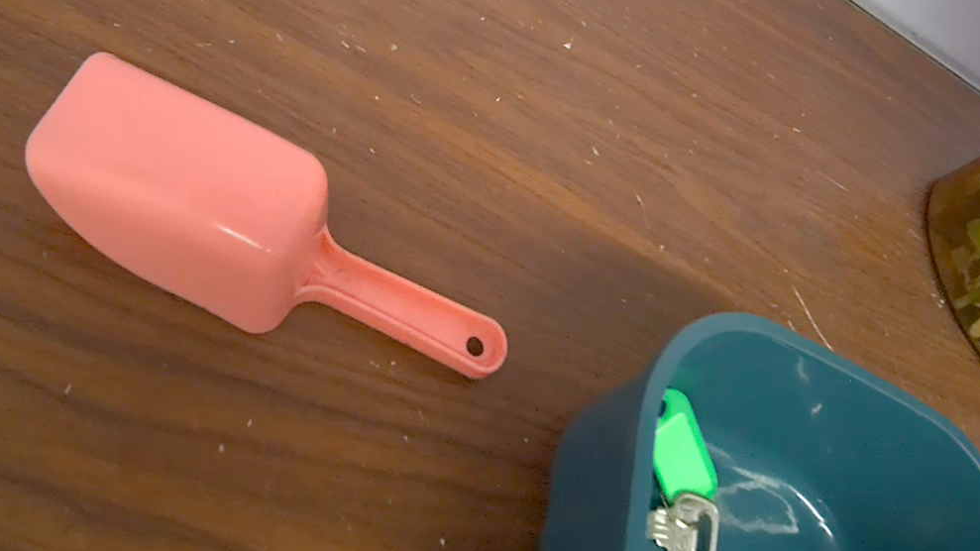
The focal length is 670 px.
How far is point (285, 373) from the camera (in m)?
0.206
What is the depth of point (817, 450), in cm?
25.2
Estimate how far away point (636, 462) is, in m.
0.167
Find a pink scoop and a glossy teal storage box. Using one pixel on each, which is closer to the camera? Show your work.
Pink scoop: at (191, 194), depth ≈ 18.0 cm
Glossy teal storage box: at (871, 529), depth ≈ 25.4 cm
Compare the depths: 18.0 < 25.4
Closer to the camera: pink scoop
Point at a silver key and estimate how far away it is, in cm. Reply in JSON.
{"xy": [680, 521], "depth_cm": 23.8}
